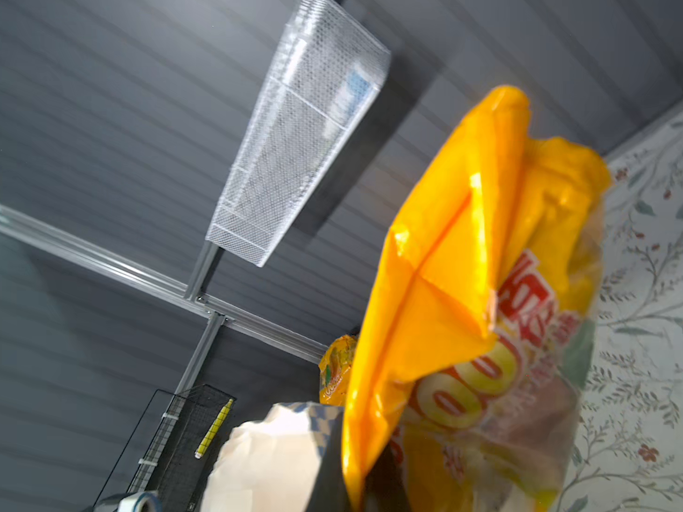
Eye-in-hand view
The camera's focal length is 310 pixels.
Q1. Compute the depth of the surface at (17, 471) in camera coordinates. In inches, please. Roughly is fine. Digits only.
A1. 25

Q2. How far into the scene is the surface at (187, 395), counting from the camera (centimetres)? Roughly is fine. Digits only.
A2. 81

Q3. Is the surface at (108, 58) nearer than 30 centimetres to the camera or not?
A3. no

